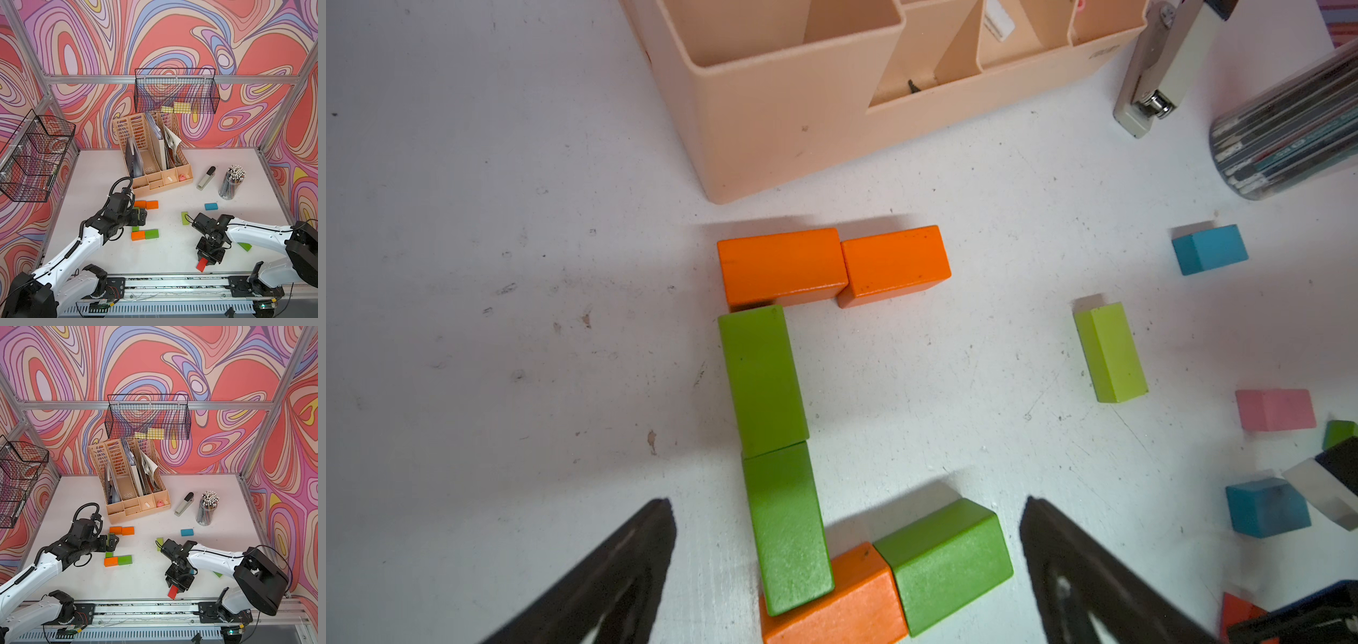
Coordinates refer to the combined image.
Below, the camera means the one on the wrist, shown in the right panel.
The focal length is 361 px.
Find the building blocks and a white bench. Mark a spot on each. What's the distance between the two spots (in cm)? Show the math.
Building blocks: at (761, 380), depth: about 15.9 cm
White bench: at (494, 278), depth: about 16.2 cm
Difference in the image plane: about 12.8 cm
Depth difference = 16.2 - 15.9 = 0.3 cm
Straight-line distance = sqrt(difference in the image plane^2 + depth difference^2) = sqrt(12.8^2 + 0.3^2) = 12.8 cm
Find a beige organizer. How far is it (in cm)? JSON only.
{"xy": [772, 128], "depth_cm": 15.0}
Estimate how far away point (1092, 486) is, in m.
0.230
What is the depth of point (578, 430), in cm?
16.1
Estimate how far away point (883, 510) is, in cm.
19.1
